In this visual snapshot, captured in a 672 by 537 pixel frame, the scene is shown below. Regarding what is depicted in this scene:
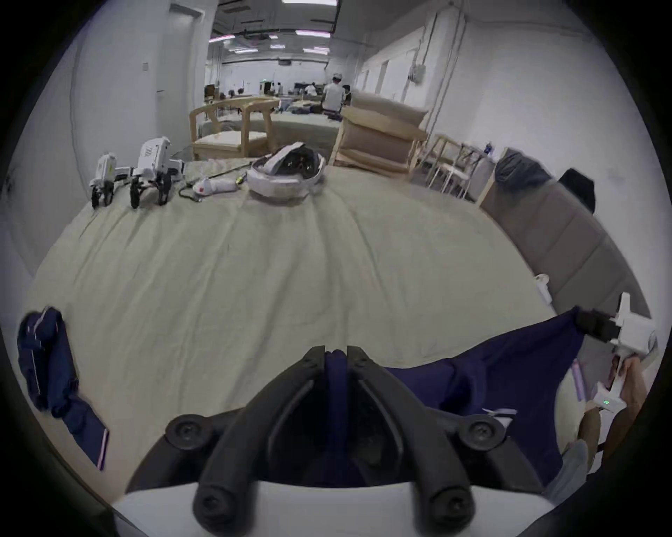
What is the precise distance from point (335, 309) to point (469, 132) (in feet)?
11.69

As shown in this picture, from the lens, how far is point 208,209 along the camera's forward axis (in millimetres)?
418

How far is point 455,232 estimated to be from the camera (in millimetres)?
580

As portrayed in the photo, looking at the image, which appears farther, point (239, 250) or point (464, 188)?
point (464, 188)

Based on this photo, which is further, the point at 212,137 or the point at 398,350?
the point at 212,137

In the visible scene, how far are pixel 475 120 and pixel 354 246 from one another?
3448 mm

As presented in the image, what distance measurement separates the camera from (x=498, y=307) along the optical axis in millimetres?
388

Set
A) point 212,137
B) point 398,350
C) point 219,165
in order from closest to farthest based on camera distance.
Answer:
point 398,350 → point 219,165 → point 212,137

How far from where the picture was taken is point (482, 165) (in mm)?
2042

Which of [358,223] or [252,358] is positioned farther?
[358,223]

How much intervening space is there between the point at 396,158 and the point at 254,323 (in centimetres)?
123.7

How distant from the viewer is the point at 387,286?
358 millimetres

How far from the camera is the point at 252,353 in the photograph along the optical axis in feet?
0.76

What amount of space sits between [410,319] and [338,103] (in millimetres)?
4771

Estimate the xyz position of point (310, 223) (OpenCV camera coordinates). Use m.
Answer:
(-0.058, -0.104, 0.442)

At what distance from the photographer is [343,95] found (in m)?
3.31

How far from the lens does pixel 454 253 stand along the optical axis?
490 mm

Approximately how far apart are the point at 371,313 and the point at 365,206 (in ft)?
1.14

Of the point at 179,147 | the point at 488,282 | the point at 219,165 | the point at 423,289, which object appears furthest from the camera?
the point at 179,147

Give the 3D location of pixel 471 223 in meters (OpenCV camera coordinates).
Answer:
(0.551, -0.186, 0.680)

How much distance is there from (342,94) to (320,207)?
451.0cm

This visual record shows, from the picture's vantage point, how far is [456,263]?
46.0 centimetres

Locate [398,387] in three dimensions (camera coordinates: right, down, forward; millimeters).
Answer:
(27, 50, 73)
